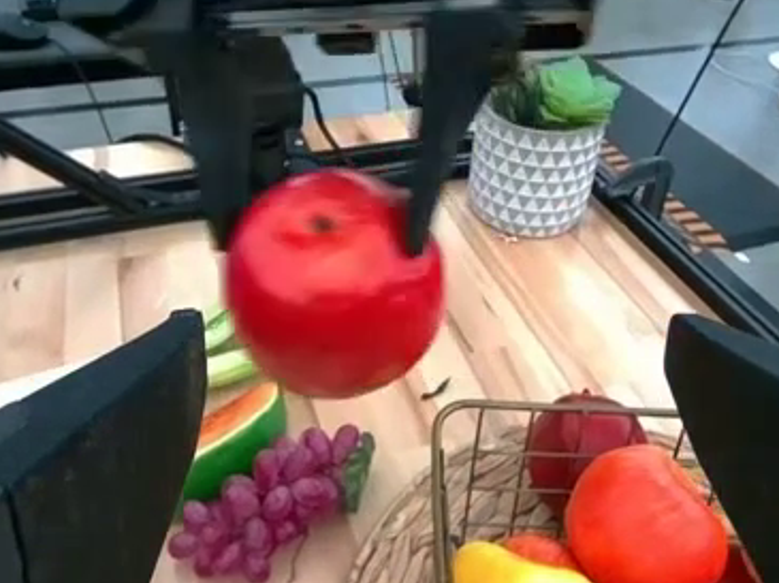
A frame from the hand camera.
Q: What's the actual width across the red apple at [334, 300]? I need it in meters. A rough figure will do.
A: 0.07 m
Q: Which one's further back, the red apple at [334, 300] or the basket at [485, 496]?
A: the basket
